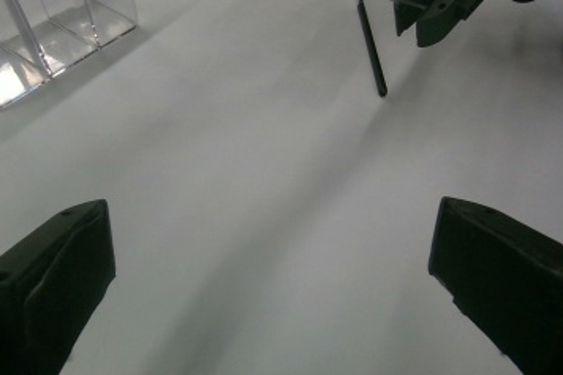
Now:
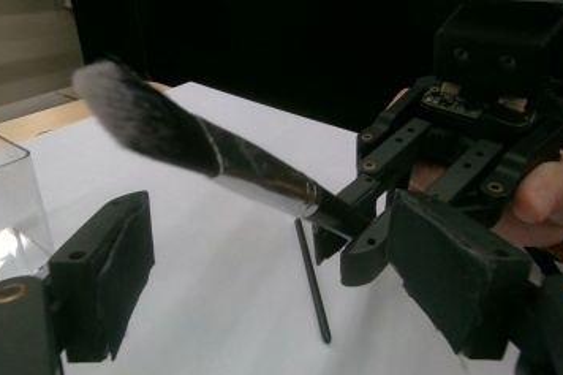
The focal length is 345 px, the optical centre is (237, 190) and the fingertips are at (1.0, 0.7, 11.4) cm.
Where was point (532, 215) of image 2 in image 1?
out of view
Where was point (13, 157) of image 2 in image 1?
out of view
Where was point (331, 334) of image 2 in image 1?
[387, 88]
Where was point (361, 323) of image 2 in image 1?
[415, 72]
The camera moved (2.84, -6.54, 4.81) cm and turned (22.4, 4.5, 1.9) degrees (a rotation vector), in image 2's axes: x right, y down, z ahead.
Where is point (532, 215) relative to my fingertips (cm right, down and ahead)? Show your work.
Same point in image 1: out of view, so can't triangulate
Depth by eye ≈ 14.0 cm
Right of the camera ≈ 12.1 cm
Down from the camera ≈ 1.1 cm
From the fingertips = (right, down, depth) - fingertips = (12.1, 1.1, 14.0) - (1.0, 0.7, 11.4) = (11.1, 0.4, 2.6) cm
Would closing now pinch that exact spot? no
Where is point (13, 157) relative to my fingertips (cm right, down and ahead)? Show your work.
Same point in image 1: out of view, so can't triangulate
Depth by eye ≈ 20.4 cm
Right of the camera ≈ -13.4 cm
Down from the camera ≈ -2.0 cm
From the fingertips = (right, down, depth) - fingertips = (-13.4, -2.0, 20.4) - (1.0, 0.7, 11.4) = (-14.4, -2.7, 9.0) cm
Would closing now pinch that exact spot? no
